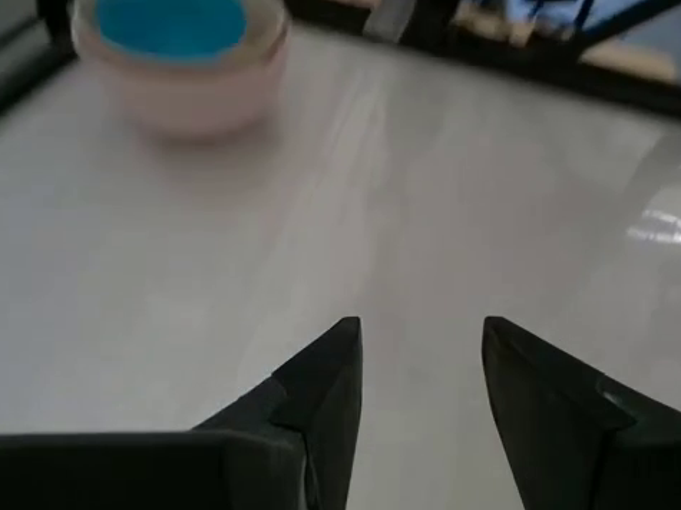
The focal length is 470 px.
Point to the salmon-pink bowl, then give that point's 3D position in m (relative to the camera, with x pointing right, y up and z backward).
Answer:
(191,103), at (-0.130, 0.134, -0.422)

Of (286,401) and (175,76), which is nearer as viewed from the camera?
(286,401)

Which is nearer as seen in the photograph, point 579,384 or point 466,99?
point 579,384

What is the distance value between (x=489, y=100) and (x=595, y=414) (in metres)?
0.61

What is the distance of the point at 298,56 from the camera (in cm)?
63.4

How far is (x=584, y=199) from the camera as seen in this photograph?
485 millimetres

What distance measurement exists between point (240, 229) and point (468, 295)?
20.8 centimetres

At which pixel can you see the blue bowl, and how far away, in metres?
[177, 25], 0.424 metres

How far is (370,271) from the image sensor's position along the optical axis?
40.1 cm

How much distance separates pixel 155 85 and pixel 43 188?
5.48 inches

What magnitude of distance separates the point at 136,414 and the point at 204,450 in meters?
0.31

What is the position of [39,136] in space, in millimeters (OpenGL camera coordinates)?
(-291, 115, -475)

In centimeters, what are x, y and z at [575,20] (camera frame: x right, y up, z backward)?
(30.1, 30.0, -56.8)

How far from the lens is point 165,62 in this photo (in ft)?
1.25

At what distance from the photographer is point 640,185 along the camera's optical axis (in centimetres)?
51.2

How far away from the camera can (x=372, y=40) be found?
2.111 feet

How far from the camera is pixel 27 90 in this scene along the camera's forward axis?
521 mm

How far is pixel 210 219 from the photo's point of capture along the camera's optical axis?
424 mm
